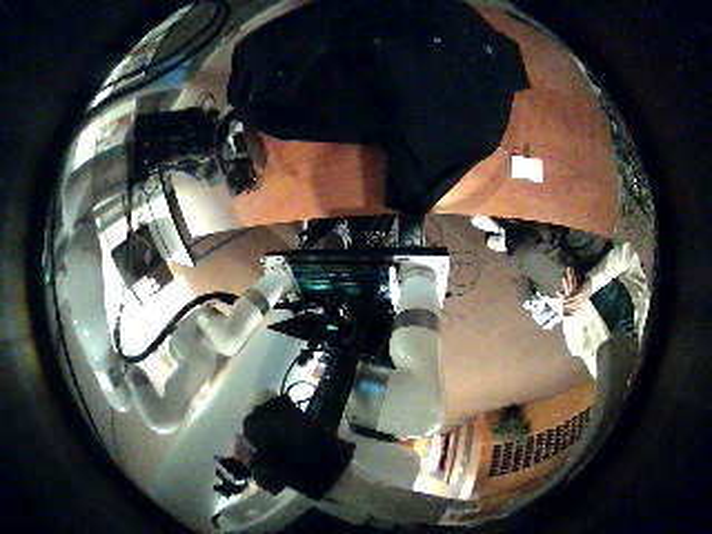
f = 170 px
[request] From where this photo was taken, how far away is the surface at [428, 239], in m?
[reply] Looks like 1.027 m.
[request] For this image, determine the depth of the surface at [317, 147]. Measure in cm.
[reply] It's about 26.9 cm away.
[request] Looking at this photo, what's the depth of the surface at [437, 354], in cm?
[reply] The surface at [437, 354] sits about 22.3 cm away.
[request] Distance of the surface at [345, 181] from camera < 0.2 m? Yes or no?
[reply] no
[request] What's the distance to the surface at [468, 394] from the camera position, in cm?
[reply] Its depth is about 187.7 cm.
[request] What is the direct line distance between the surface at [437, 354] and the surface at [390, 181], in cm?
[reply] My estimate is 28.6 cm.
